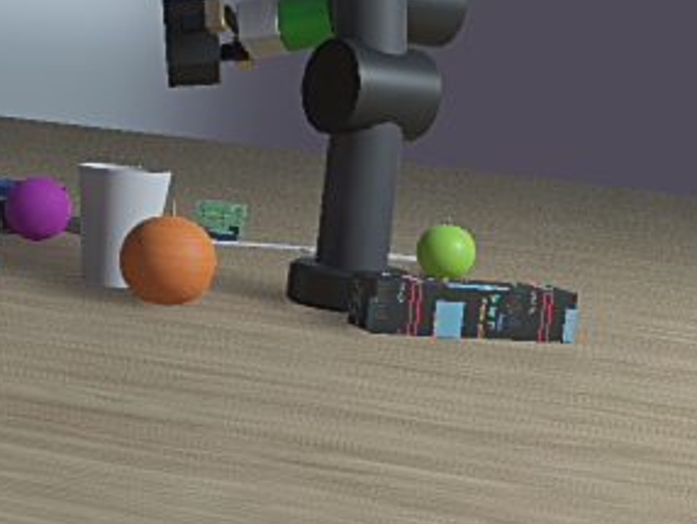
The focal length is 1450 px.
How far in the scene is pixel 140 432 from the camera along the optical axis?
70.3 cm

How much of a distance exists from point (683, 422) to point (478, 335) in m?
0.275

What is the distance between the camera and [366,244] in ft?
4.030

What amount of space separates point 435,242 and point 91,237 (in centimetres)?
45.9

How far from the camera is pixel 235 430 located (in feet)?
2.407

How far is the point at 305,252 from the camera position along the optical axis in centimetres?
168.7

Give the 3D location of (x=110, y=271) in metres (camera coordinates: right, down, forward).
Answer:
(-0.199, 0.008, 1.207)

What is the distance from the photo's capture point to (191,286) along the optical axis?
3.657ft

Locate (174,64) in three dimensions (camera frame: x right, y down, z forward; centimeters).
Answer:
(-17.3, -19.6, 142.7)

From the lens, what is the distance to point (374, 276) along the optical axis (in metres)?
1.137

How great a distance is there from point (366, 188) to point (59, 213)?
0.397 m

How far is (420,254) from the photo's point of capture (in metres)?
1.561

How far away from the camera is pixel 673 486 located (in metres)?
0.728
